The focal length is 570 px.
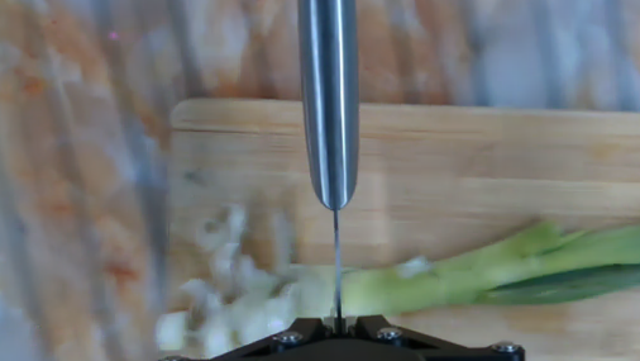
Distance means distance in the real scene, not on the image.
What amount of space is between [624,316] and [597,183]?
7.8cm

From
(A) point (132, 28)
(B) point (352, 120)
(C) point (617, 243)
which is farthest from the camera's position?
(A) point (132, 28)

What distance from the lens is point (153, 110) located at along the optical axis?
0.334 metres

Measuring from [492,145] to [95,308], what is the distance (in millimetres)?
250

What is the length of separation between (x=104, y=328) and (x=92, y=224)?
0.063 metres

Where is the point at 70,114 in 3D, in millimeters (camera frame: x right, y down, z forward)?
(-143, -38, 335)

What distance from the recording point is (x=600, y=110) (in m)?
0.326

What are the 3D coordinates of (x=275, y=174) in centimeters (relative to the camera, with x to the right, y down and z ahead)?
(-2.5, -0.4, 31.8)

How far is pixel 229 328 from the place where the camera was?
0.312 metres

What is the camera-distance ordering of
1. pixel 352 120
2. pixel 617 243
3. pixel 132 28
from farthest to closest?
pixel 132 28, pixel 617 243, pixel 352 120

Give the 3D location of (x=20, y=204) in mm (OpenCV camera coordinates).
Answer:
(-174, 14, 341)

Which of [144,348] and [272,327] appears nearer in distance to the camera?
[272,327]

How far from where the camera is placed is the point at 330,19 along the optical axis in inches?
5.99

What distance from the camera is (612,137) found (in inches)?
12.26

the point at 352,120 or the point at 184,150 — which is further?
the point at 184,150

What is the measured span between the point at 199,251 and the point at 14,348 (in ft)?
0.437

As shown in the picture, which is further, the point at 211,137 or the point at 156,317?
the point at 156,317

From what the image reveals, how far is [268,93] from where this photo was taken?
331 mm

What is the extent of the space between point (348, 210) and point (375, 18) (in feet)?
0.363

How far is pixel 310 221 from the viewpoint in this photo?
1.050 ft

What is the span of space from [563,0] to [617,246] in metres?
0.141

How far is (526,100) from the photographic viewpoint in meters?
0.327

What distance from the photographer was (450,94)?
12.89 inches
